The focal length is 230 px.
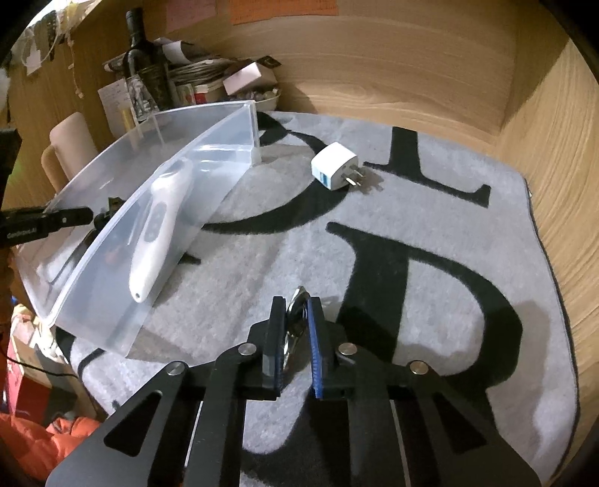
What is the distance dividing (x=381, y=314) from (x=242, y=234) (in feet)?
0.40

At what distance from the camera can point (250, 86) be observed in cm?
32.4

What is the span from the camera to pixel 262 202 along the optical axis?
213 mm

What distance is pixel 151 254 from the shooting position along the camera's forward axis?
0.484ft

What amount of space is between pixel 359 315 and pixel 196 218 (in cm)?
14.9

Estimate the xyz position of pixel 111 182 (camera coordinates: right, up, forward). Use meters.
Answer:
(-0.221, 0.080, 0.208)

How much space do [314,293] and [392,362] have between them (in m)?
0.07

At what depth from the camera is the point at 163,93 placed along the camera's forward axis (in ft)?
0.90

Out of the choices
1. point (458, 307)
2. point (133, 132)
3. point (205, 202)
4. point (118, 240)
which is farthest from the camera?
point (133, 132)

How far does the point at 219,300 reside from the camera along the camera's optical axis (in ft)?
0.49

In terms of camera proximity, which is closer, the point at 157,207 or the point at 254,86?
the point at 157,207

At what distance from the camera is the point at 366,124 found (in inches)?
12.50

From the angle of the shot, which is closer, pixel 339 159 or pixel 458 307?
pixel 458 307

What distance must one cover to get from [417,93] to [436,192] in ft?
0.74

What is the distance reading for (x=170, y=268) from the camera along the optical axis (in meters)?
0.17

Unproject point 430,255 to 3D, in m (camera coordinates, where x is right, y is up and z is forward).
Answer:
(0.110, -0.006, 0.162)

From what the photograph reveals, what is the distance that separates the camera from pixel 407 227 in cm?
18.3
